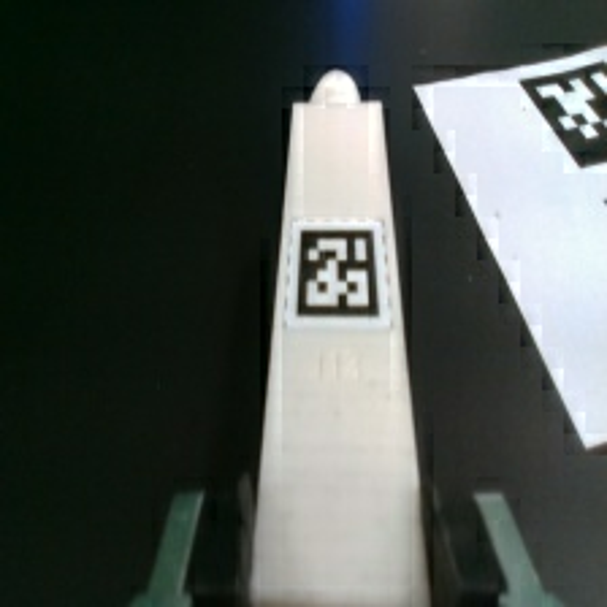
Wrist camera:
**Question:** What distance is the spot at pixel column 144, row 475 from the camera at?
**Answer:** 12 cm

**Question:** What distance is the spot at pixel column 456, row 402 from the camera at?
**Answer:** 13 cm

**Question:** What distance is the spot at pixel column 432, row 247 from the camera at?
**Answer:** 16 cm

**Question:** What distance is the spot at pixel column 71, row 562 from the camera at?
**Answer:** 11 cm

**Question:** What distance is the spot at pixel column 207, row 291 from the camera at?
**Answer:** 15 cm

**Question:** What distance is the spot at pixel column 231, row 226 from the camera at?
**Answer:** 17 cm

